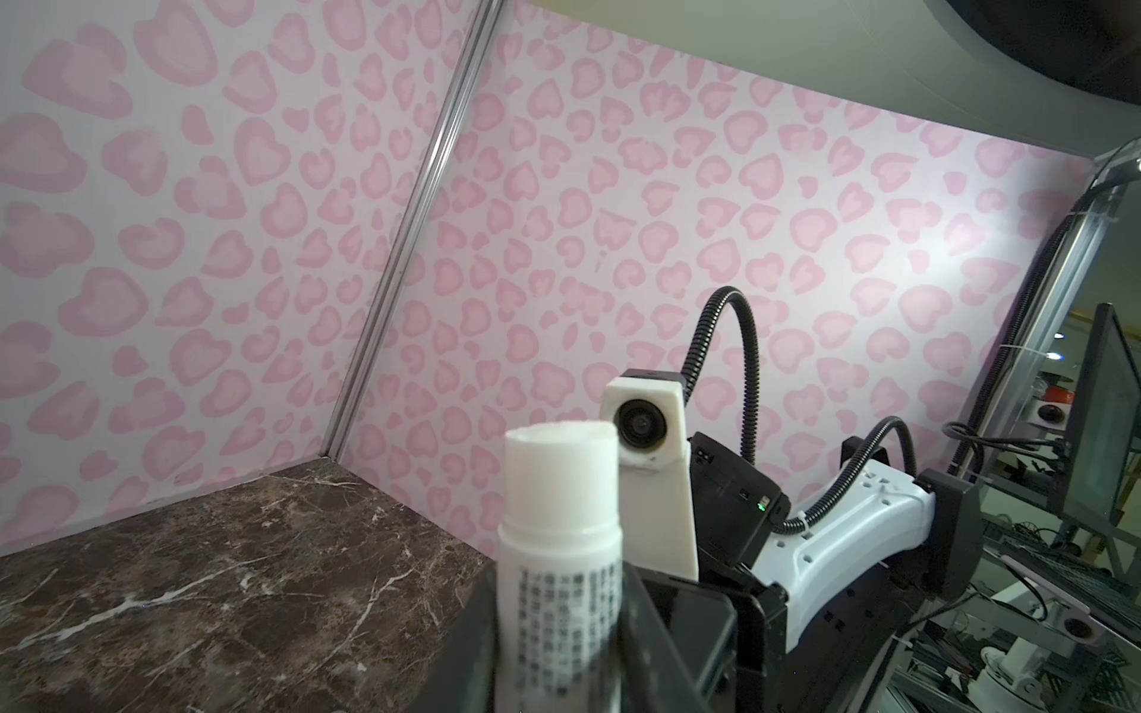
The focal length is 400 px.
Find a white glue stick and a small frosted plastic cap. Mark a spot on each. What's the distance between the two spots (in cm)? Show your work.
White glue stick: pixel (576, 615), depth ≈ 7.1 cm
Small frosted plastic cap: pixel (560, 458), depth ≈ 7.3 cm
Offset across the image ≈ 2.5 cm
Depth offset = 7.3 − 7.1 = 0.2 cm
Distance = √(offset across the image² + depth offset²) = √(2.5² + 0.2²) = 2.5 cm
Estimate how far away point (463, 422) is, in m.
0.81
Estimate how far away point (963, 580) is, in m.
0.32
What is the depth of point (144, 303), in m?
0.46
